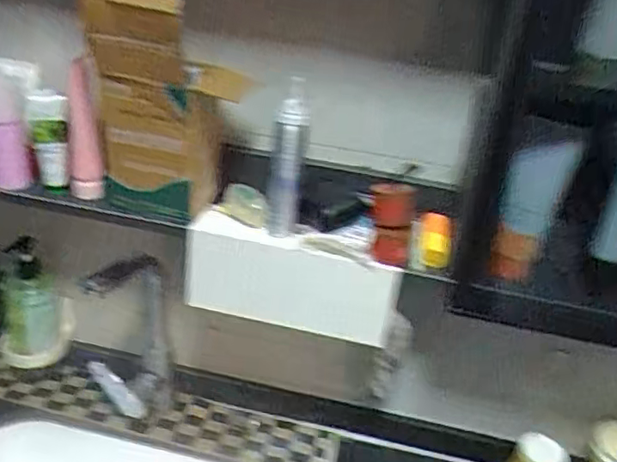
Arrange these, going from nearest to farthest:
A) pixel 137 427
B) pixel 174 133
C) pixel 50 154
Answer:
pixel 174 133 → pixel 50 154 → pixel 137 427

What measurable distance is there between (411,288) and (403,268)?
28 mm

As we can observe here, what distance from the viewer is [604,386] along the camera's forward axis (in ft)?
2.480

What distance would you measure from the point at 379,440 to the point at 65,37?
689 millimetres

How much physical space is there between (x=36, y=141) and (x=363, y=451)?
0.601m

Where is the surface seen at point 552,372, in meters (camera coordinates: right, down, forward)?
(0.314, 0.182, 0.756)

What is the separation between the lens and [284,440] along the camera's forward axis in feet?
2.746

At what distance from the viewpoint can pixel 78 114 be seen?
63.6 centimetres

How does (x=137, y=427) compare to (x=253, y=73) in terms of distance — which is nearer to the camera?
(x=253, y=73)

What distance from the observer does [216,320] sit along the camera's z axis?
31.68 inches

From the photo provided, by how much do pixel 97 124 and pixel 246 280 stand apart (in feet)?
0.769

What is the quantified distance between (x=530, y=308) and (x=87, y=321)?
24.77 inches

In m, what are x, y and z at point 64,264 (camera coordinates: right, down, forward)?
(-0.343, 0.048, 0.822)

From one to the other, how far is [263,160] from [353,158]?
111mm

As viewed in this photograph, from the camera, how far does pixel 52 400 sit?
86.3 centimetres

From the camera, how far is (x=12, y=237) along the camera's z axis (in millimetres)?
819

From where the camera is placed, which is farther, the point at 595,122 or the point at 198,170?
the point at 198,170

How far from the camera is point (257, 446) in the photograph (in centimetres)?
82.0

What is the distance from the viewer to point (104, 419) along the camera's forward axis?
2.761ft

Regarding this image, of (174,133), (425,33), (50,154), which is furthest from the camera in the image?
(50,154)

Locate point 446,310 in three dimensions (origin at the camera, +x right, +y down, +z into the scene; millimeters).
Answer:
(149, 86, 635)

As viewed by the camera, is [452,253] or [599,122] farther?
[452,253]

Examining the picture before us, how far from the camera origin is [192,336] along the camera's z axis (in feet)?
2.752
